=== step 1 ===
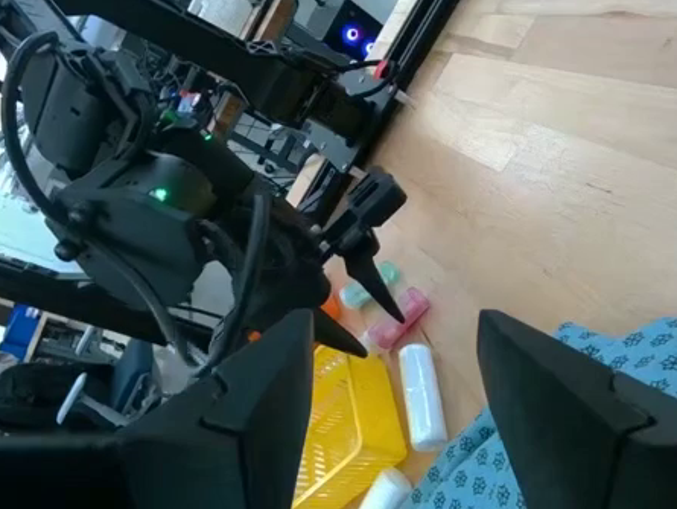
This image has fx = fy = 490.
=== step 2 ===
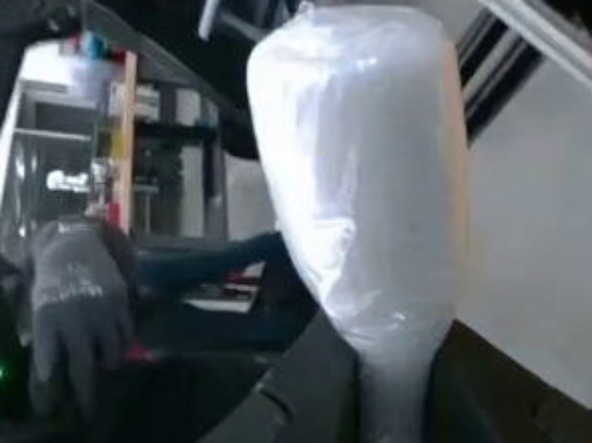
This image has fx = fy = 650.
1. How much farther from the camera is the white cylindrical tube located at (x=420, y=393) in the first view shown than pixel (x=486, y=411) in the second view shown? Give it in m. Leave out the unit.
0.30
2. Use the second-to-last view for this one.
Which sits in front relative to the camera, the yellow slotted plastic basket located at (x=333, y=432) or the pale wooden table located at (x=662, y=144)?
pale wooden table
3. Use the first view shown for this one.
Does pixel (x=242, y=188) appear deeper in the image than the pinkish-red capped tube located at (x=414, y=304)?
no
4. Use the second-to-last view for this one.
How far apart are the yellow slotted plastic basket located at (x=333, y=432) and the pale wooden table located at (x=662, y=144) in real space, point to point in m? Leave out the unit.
0.35
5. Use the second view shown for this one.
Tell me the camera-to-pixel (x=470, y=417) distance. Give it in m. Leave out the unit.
0.07
